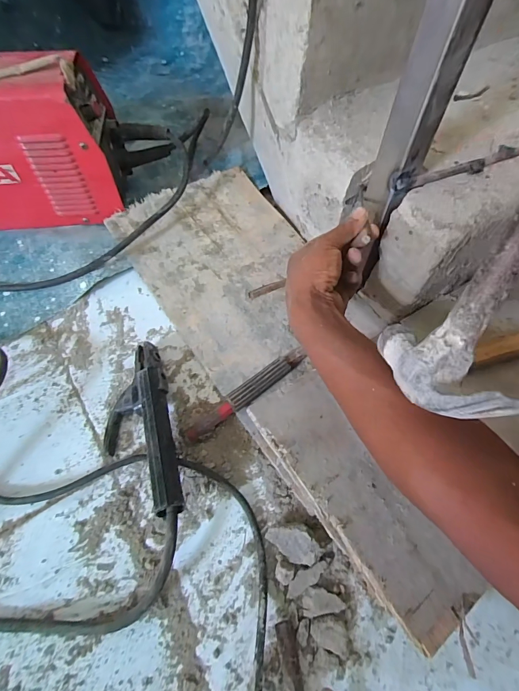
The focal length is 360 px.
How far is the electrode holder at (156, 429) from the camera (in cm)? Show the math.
Edges: (138, 345), (164, 517)
True size ≈ 18.1 cm
Size in the image = √((164 − 138)² + (517 − 345)²) = 174 px
Depth = focal length × true size / size in the image = 360 × 18.1 / 174 = 37.4 cm
